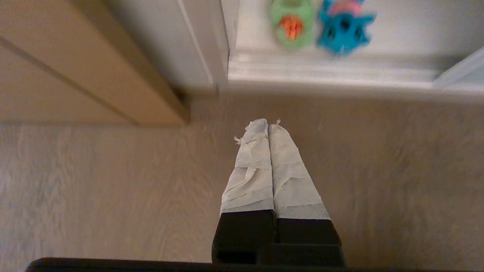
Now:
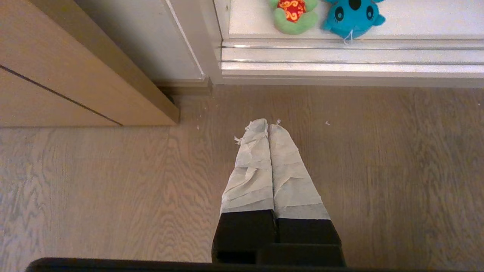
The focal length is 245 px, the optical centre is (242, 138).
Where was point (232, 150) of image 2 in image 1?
[234, 151]
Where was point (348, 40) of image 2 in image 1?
[339, 57]
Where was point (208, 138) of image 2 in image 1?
[214, 138]
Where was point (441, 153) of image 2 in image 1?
[419, 158]
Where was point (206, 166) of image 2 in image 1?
[211, 163]
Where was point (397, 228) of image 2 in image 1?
[378, 222]
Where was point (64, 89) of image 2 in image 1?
[99, 92]
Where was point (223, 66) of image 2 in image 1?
[229, 73]
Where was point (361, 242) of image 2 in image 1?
[346, 234]
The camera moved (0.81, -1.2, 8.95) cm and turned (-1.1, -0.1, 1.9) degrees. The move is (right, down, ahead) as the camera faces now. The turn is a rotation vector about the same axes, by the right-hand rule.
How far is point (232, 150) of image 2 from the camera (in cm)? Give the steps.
In image 1: (234, 151)
Lens distortion: small
With the camera's turn undone = (234, 151) rotated by (1.1, 0.1, -1.9) degrees = (235, 147)
Shift in x = 235 - 232 = 3 px, too small to triangulate
Estimated depth ≈ 68.1 cm
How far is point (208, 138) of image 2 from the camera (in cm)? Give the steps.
In image 1: (214, 138)
Lens distortion: small
With the camera's turn undone = (214, 138) rotated by (1.1, 0.1, -1.9) degrees = (214, 134)
Shift in x = 214 - 208 = 6 px, too small to triangulate
Estimated depth ≈ 69.3 cm
